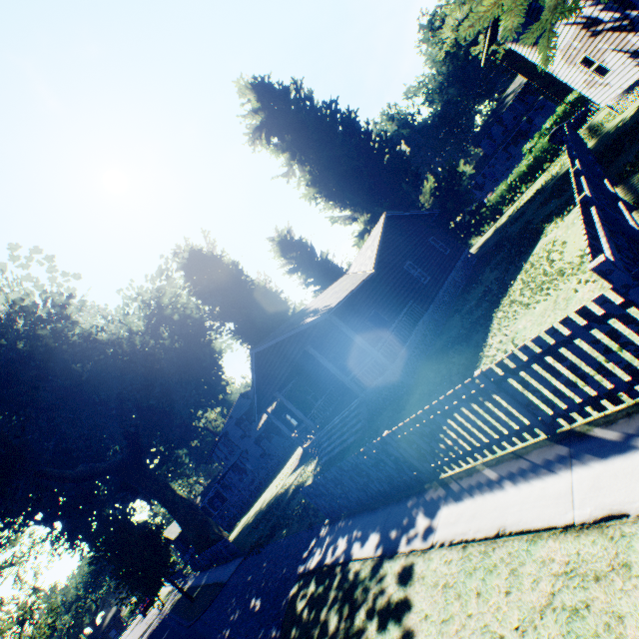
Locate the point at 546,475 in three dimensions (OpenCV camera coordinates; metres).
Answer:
(2.80, 1.92, 3.93)

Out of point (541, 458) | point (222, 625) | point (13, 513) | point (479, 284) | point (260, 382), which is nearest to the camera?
point (541, 458)

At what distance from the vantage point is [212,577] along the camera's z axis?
20.4 metres

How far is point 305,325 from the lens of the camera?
13.7 meters

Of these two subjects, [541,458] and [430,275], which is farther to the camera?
[430,275]

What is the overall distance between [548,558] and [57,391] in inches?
980

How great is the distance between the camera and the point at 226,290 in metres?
28.1

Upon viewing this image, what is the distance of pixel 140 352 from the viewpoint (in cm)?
2616

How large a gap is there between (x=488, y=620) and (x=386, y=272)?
600 inches

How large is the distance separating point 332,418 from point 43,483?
77.8ft

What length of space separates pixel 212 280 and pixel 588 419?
27943 millimetres

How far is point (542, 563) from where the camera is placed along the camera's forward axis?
3.19 m

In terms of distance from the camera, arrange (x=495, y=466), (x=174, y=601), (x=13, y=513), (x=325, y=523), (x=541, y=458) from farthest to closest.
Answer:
(x=174, y=601), (x=13, y=513), (x=325, y=523), (x=495, y=466), (x=541, y=458)

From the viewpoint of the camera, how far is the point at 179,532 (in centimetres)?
5350

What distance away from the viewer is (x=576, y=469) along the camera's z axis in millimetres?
3637

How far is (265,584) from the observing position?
1029cm

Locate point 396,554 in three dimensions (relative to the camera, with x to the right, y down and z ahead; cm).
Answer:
(130, 396, 538)

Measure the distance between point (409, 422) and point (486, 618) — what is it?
2.81 metres

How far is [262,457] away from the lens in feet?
135

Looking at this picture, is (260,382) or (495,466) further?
(260,382)

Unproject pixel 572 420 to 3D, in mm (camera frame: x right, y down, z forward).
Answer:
(3330, 1333, 4203)

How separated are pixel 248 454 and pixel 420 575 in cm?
4011

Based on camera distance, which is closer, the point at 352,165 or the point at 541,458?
the point at 541,458
